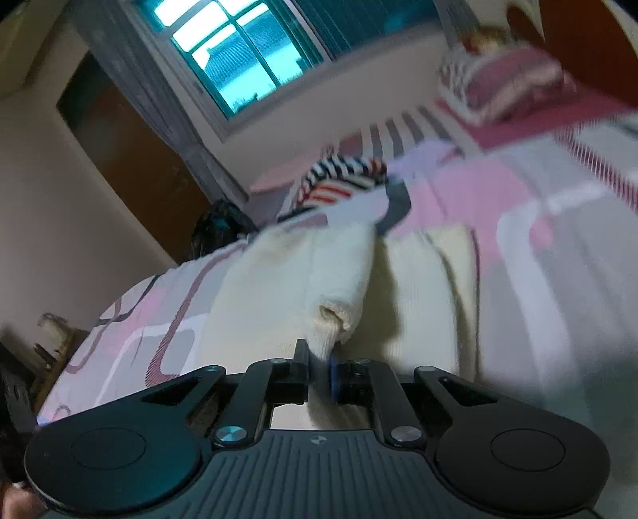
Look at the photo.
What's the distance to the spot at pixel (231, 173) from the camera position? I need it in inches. About 78.0 in.
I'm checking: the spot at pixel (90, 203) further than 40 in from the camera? yep
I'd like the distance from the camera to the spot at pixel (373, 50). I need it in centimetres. I'd say 134.4 cm.
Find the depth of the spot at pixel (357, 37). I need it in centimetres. Its depth is about 133.7 cm.
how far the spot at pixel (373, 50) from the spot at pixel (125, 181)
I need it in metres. Estimated: 2.163 m.
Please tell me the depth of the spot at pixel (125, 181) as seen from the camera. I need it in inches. Around 81.2 in.
